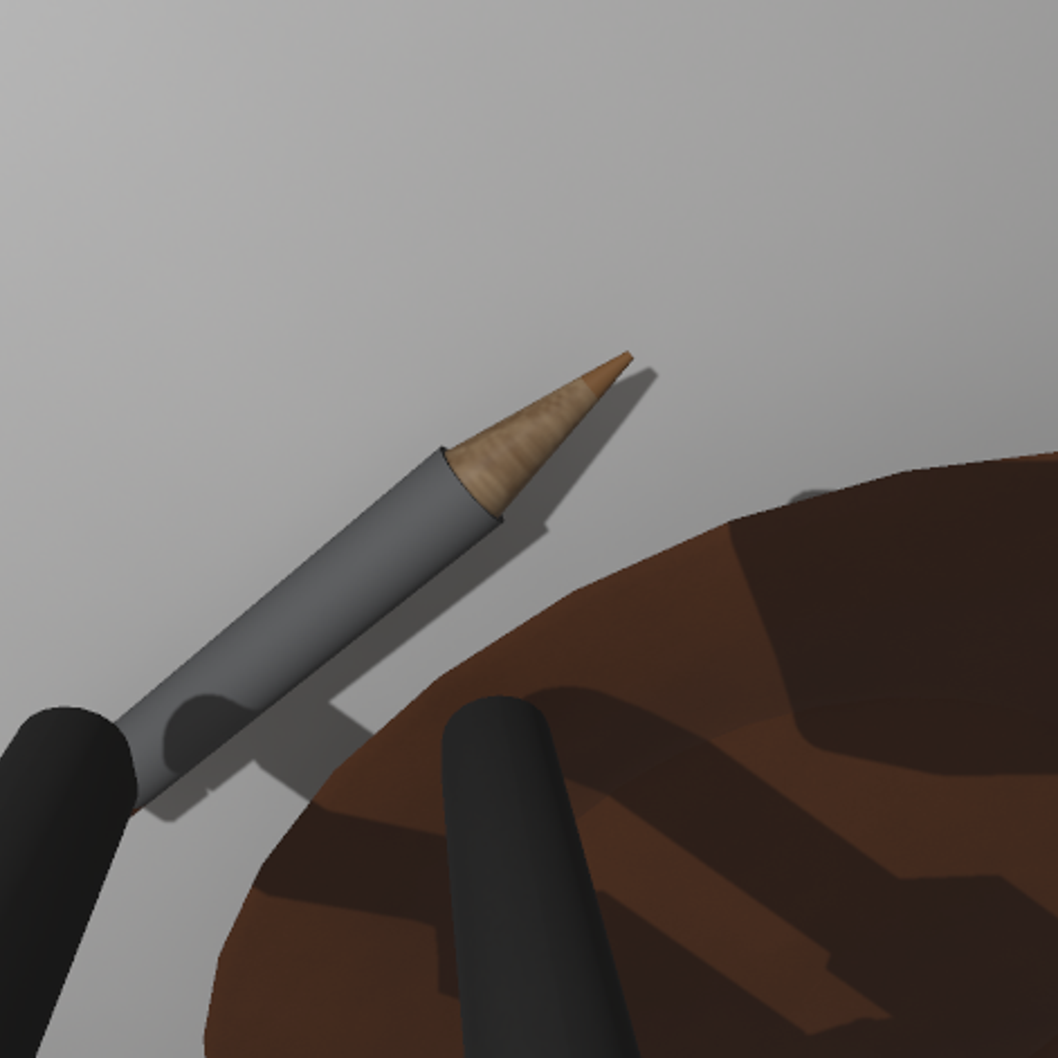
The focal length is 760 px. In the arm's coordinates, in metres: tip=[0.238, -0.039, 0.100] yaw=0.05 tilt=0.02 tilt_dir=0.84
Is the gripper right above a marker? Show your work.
Marker: pixel (349, 585)
Spot straight below the gripper: (302, 676)
Gap right in the picture ≈ 0.008 m
Gap up in the picture ≈ 0.017 m
Picture right, in the arm's axes = (cos(yaw), sin(yaw)) = (cos(0.05), sin(0.05)) = (0.999, 0.050)
Picture up, in the arm's axes = (-sin(yaw), cos(yaw)) = (-0.050, 0.999)
Move = gap right × picture right + gap up × picture up = 0.008 × (0.999, 0.050) + 0.017 × (-0.050, 0.999) = (0.007, 0.017) m
Goal = tip + move = (0.238, -0.039) + (0.007, 0.017) = (0.245, -0.022) m
Length of the move = √(0.007² + 0.017²) = 0.018 m
Lined up (within 0.02 m)? 0.018 < 0.02, so yes
